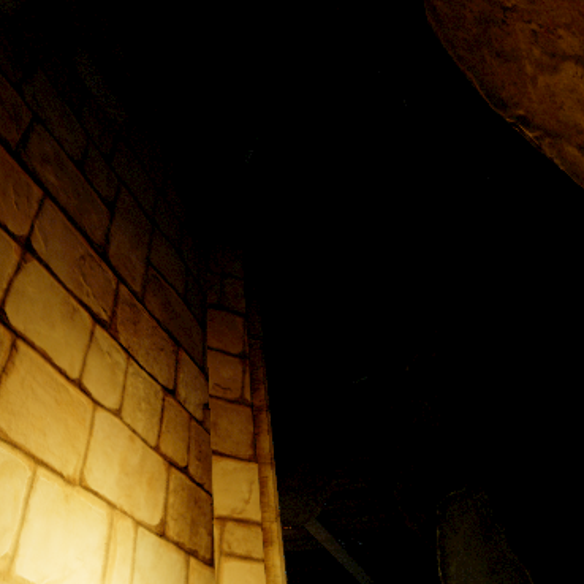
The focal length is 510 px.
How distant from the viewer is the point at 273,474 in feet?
9.07

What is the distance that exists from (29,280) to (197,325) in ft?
4.80

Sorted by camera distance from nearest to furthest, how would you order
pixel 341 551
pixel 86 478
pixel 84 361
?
pixel 86 478
pixel 84 361
pixel 341 551

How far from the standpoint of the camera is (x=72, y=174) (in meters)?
2.17

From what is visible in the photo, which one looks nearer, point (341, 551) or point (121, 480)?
point (121, 480)

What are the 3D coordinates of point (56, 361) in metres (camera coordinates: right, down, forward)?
(-0.84, 0.25, 1.69)

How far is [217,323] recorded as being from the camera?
330 centimetres

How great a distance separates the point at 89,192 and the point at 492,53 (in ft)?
6.24

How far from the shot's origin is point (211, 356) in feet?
10.2

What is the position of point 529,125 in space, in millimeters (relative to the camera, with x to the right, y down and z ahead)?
(1059, -764, 2513)

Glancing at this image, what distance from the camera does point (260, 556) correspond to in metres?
2.50

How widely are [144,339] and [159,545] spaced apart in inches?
35.4

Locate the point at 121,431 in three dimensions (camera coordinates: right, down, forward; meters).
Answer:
(-0.69, 0.56, 1.95)

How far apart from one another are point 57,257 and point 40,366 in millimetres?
481

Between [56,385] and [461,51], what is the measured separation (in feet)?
7.57

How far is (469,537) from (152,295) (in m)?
5.04

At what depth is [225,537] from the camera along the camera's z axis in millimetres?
2473

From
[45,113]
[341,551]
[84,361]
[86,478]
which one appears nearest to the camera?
[86,478]

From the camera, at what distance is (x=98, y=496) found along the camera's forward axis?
5.59ft

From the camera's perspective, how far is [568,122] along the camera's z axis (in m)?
2.27

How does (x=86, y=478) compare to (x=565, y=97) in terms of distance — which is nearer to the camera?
(x=86, y=478)

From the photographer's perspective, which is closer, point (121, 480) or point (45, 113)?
point (121, 480)

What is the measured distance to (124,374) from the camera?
210 centimetres
